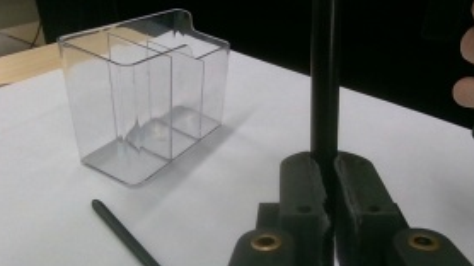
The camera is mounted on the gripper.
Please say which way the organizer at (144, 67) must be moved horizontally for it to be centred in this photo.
right
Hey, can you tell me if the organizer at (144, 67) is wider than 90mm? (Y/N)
Y
